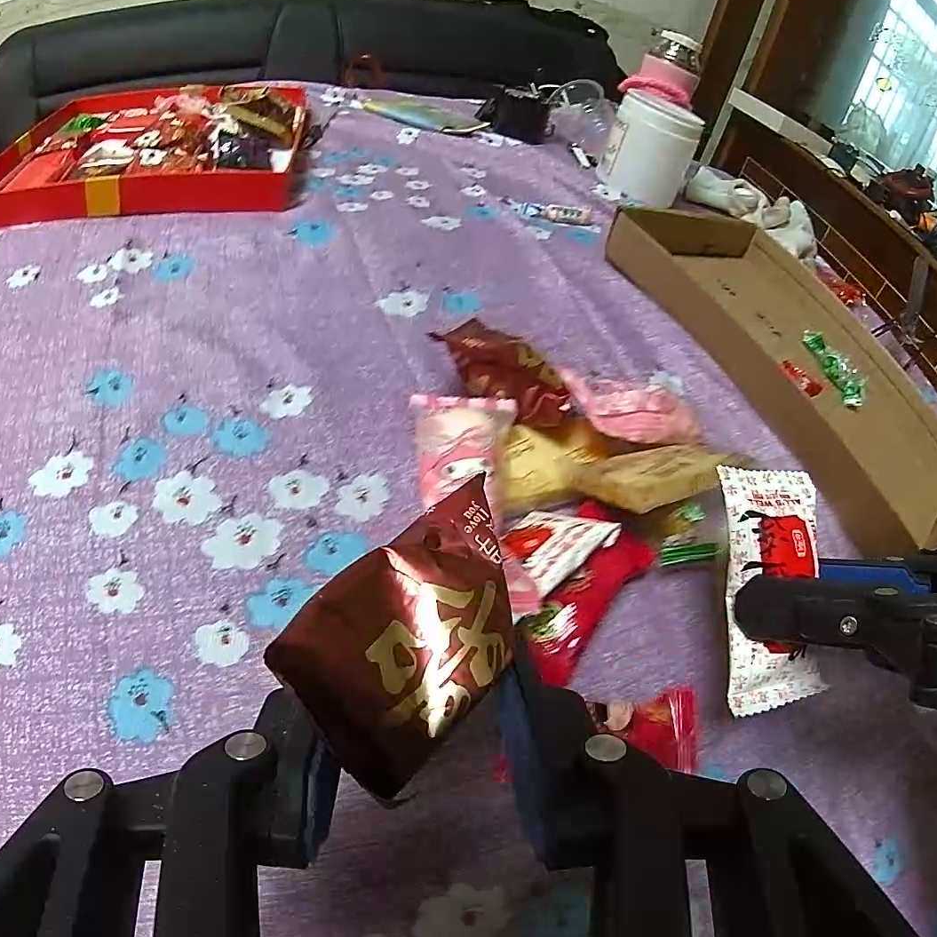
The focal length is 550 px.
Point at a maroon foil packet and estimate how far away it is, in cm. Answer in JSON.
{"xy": [407, 639], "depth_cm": 8.9}
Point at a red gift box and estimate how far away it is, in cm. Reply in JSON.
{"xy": [179, 197], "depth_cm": 29.4}
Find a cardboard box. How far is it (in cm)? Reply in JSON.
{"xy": [885, 462], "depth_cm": 28.3}
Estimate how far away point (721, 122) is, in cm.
116.1
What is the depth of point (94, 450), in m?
0.189
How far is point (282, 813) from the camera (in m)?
0.068
